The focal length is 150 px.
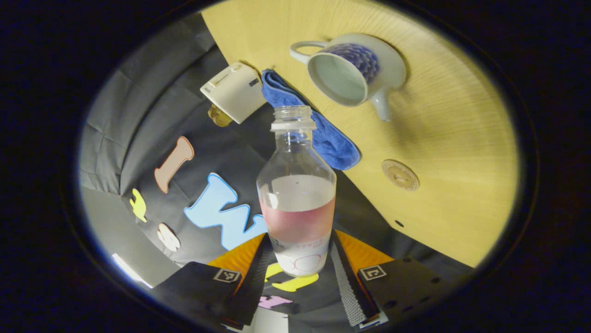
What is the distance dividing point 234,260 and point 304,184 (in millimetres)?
86

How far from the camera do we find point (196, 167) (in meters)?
0.55

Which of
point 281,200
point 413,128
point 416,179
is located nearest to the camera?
point 281,200

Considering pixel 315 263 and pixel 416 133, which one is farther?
pixel 416 133

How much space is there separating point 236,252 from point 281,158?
95 mm

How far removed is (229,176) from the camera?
0.55 m

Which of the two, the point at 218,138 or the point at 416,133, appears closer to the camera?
the point at 416,133

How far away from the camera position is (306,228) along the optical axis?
0.331 ft

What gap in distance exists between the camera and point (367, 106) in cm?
19.8

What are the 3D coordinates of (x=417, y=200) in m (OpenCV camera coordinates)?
(0.333, 0.096, 0.296)

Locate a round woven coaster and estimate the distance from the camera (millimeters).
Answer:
[400, 175], 278 millimeters

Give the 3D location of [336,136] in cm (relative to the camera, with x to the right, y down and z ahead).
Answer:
(10.3, -9.8, 35.9)

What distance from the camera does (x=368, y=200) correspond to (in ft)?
2.01

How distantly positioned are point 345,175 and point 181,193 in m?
0.77

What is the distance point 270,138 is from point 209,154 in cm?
27.5

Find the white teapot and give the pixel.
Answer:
(355, 70)

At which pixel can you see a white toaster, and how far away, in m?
(233, 93), 0.341 m

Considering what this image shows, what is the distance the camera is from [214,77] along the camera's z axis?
29.7cm

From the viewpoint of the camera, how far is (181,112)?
0.53 meters

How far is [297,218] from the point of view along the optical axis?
0.10 meters

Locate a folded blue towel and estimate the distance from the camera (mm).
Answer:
[323, 138], 402 mm
